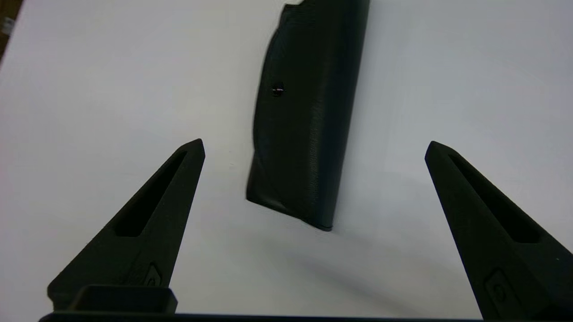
Is point (83, 189) or point (516, 302) the nearer one? Tell me briefly.
Between point (83, 189) and point (516, 302), the one that comes first in depth is point (516, 302).
how far away is point (155, 163) from the camera in this shot
I need it in cm. No need to be exact. Tell me briefly.
From the viewpoint of this photo, point (155, 163) is 30 cm away.
Given 39 cm, is point (364, 81) nearer the camera than that?
yes
Find the distance between point (355, 152) and point (516, 302). I need it in cm. No need to be exact. Tell me briefly.
Going straight from point (355, 152) to point (516, 302) covers 16 cm.
Tell me how far into the scene point (47, 153) sits, measured from the camera. I need it in cm. No need to be exact. Tell me briefly.
From where the picture was taken, point (47, 153) is about 36 cm away.
How far away does point (525, 95) sit from the point where this was shot? I need it in cm. No need to be exact. Tell me briefly.
Point (525, 95) appears at a camera distance of 21 cm.
what is distance of point (355, 152) to the camera
I need it in cm. No need to be exact. Tell me briefly.
The distance between the lens and point (355, 152) is 23 cm.
